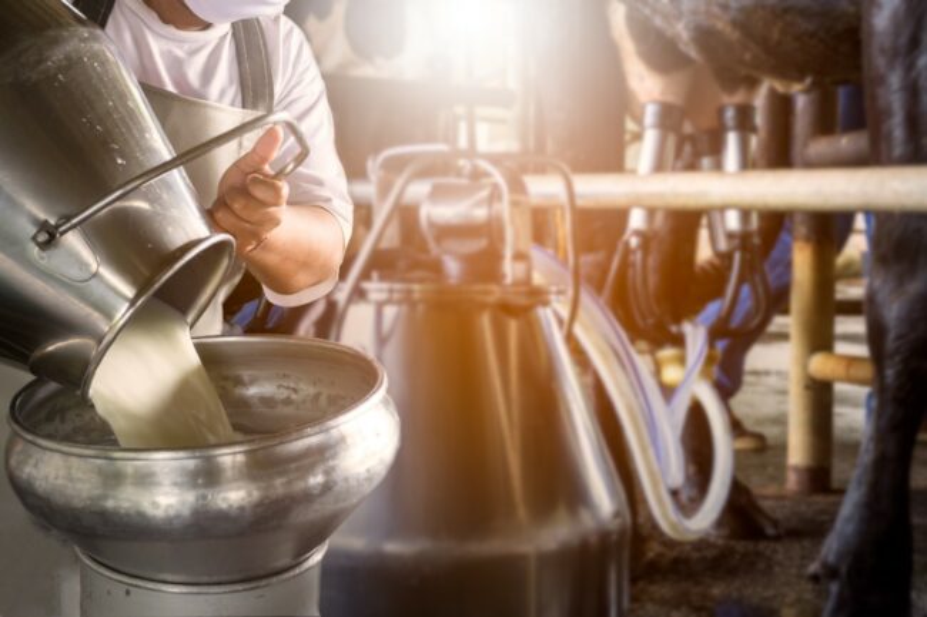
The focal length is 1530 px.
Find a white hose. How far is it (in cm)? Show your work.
Pixel: (652, 409)
Endpoints: (541, 250), (715, 520)
Size in the image = √((715 − 541)² + (520 − 250)²) = 321 px
Physical size ≈ 35.8 cm
Depth = focal length × physical size / size in the image = 1530 × 35.8 / 321 = 170.6 cm
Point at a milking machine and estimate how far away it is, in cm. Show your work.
Pixel: (720, 225)
Endpoints: (678, 342), (723, 106)
Size in the image = √((723 − 678)² + (342 − 106)²) = 240 px
Physical size ≈ 34.4 cm
Depth = focal length × physical size / size in the image = 1530 × 34.4 / 240 = 219.3 cm
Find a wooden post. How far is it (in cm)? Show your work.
Pixel: (812, 318)
Endpoints: (809, 492), (815, 93)
Size in the image = √((815 − 809)² + (492 − 93)²) = 399 px
Physical size ≈ 57.0 cm
Depth = focal length × physical size / size in the image = 1530 × 57.0 / 399 = 218.6 cm
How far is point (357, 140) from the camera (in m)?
2.898
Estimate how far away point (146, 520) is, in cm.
107.6
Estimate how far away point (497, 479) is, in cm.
146.1
